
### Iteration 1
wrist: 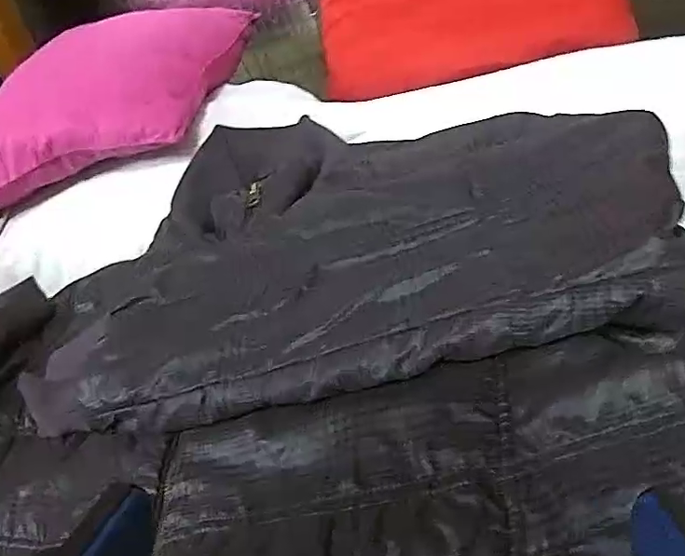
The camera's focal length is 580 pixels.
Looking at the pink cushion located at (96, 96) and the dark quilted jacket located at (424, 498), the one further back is the pink cushion.
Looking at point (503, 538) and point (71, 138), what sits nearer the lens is point (503, 538).
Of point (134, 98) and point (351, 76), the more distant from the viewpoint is point (351, 76).
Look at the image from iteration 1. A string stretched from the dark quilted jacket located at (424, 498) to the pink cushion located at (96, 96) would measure 52.7cm.

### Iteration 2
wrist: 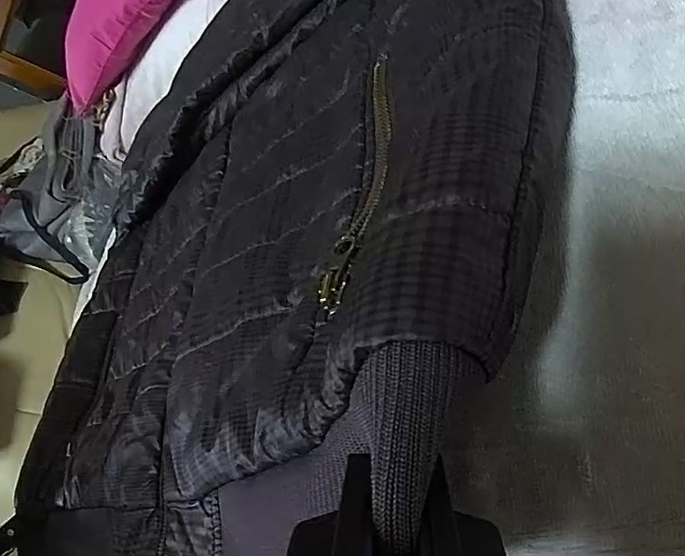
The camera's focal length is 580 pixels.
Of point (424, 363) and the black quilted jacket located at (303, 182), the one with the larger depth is the black quilted jacket located at (303, 182).
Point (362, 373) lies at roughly 12.0cm from the camera.
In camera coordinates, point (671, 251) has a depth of 13.7cm.
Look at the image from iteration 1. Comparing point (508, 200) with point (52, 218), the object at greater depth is point (52, 218).
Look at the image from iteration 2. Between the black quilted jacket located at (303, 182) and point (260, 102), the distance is 13.4cm.
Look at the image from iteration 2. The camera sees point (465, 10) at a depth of 20.3cm.
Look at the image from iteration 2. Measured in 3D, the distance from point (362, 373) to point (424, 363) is 1.4cm.
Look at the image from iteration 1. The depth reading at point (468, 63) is 61.7cm.
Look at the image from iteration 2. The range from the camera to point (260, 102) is 38.1cm.
